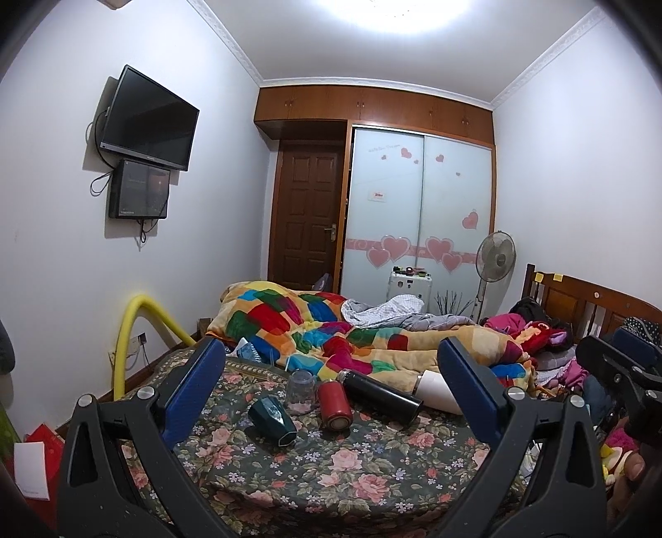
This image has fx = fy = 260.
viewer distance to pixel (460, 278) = 224 centimeters
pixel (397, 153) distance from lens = 219 centimeters
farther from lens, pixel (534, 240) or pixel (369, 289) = Pixel (369, 289)
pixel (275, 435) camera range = 36 centimeters
